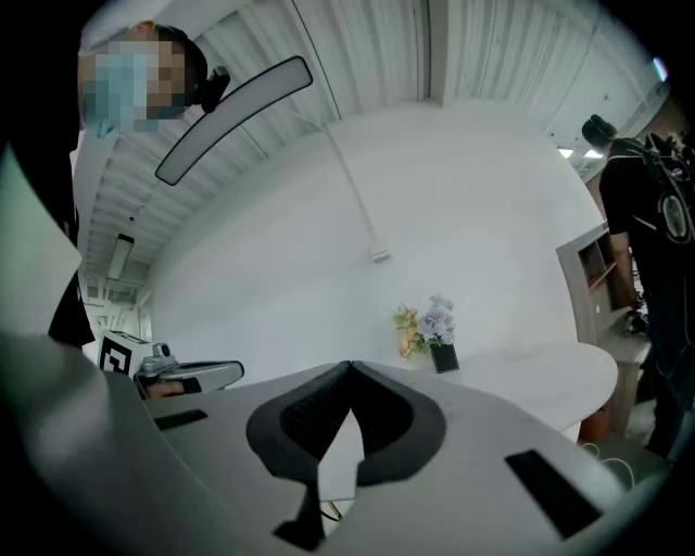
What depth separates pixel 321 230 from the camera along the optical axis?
3.029ft

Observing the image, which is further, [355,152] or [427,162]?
[355,152]

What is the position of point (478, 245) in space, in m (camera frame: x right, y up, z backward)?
(0.650, 0.170, -0.693)

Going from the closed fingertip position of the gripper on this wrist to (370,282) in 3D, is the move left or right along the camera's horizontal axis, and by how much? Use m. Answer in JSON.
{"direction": "right", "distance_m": 0.112}

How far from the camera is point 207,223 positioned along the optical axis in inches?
51.23

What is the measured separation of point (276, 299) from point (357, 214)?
2.229 feet

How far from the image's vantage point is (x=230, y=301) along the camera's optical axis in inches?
39.62

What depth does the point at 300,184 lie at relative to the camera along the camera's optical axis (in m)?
1.054

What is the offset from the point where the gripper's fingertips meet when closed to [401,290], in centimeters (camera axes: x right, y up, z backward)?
(25.2, 0.2, -64.7)

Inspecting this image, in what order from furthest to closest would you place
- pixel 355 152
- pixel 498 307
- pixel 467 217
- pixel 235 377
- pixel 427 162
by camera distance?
pixel 355 152
pixel 427 162
pixel 467 217
pixel 498 307
pixel 235 377

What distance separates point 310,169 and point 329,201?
38.5 cm

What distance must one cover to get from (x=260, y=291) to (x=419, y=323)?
91.1cm

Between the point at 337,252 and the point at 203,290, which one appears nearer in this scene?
the point at 337,252

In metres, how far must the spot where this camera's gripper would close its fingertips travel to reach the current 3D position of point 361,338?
0.694

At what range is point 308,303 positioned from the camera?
0.856 meters

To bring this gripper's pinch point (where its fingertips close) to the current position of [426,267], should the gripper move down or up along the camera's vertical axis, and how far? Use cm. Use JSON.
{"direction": "up", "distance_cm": 11.1}

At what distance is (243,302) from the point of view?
97.3cm

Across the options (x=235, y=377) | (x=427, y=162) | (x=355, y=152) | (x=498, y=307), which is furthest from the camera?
(x=355, y=152)

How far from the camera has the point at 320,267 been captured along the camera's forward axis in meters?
0.879

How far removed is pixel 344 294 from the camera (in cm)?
81.8

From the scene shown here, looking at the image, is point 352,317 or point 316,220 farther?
point 316,220

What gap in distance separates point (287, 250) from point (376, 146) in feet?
3.154

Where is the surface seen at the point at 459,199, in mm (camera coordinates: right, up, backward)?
(615, 449, -758)

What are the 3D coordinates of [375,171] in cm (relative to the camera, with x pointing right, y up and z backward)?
(16.3, 69.0, -92.2)

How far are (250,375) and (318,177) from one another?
1.393 metres

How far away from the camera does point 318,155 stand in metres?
1.080

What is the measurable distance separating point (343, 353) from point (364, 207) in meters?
0.790
